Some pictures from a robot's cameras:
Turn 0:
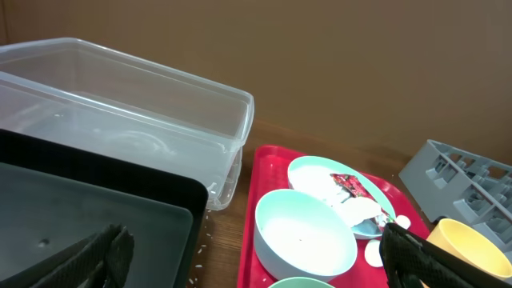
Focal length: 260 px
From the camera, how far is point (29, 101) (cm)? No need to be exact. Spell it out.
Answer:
Twenty-seven centimetres
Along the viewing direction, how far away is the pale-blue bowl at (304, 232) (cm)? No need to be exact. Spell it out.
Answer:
Thirty-four centimetres
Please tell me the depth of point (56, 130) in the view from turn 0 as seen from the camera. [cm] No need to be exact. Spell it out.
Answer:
Twenty-nine centimetres
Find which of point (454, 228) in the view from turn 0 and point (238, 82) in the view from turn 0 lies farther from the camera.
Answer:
Point (238, 82) in the view from turn 0
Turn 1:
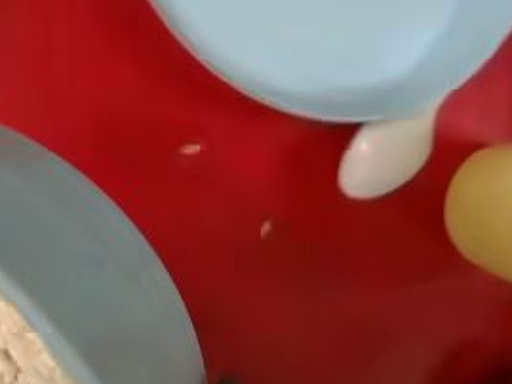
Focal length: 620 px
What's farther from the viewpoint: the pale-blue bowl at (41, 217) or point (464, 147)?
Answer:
Point (464, 147)
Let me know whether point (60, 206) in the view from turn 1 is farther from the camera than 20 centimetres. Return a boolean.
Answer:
False
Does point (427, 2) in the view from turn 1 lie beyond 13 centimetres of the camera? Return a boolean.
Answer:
True
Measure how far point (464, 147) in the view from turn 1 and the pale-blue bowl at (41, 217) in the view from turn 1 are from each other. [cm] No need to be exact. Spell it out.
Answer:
Twenty-five centimetres
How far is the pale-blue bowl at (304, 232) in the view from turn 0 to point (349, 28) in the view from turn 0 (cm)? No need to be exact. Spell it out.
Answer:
Forty-two centimetres
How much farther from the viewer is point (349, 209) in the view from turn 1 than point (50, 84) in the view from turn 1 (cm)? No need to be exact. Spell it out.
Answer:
Five centimetres
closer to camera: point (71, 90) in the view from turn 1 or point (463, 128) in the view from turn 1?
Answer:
Point (71, 90) in the view from turn 1
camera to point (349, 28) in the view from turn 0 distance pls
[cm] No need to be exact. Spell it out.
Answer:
Fifty-three centimetres
